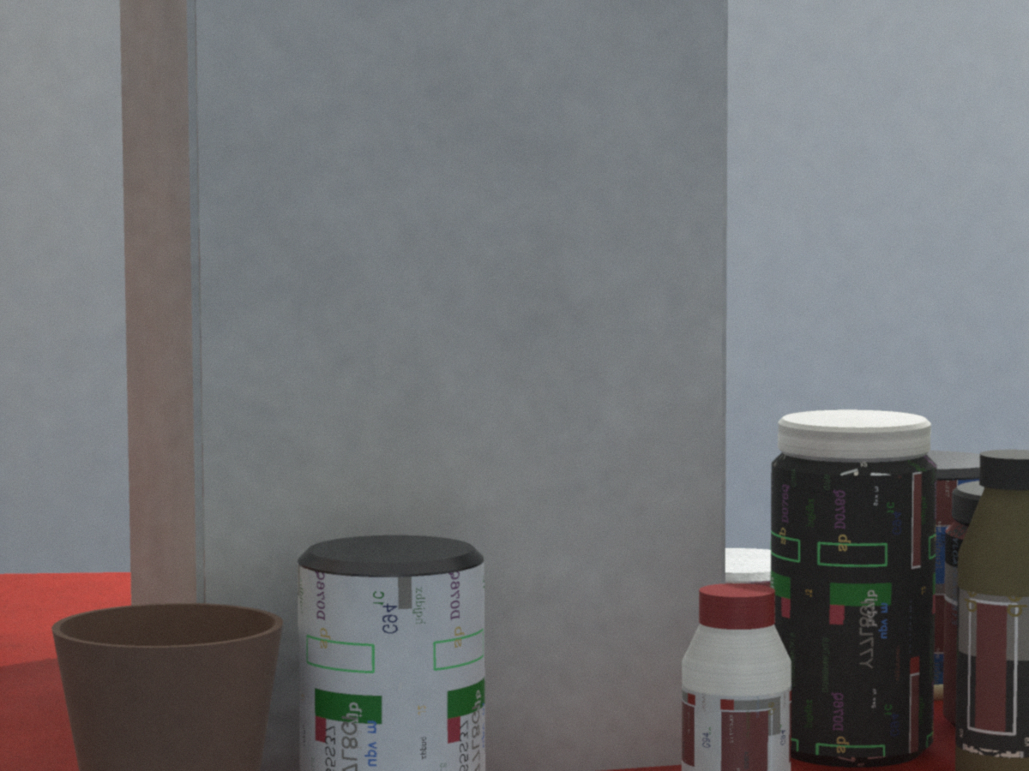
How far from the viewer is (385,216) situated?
1.15 meters

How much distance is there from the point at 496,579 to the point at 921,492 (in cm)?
18.6

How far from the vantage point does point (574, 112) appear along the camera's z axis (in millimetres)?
1169

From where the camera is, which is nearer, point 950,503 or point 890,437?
point 890,437

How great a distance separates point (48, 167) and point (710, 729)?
3.95 m

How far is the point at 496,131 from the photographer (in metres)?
1.16

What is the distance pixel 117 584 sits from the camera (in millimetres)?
1649

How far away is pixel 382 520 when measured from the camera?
3.826 ft

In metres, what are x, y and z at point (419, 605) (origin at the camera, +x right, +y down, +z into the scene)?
(-0.037, 0.085, 1.081)

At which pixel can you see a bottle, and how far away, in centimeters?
[736, 684], 109.4 centimeters

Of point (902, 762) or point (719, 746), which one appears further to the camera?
point (902, 762)

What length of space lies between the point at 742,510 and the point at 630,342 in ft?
11.57

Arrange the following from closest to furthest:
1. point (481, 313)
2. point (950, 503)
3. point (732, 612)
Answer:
point (732, 612)
point (481, 313)
point (950, 503)

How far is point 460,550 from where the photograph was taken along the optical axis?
3.637 ft

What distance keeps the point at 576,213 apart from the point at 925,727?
271 millimetres

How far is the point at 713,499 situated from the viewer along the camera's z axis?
1204 mm

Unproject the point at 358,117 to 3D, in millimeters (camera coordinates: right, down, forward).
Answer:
(-64, -109, 1146)

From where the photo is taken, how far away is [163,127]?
47.21 inches
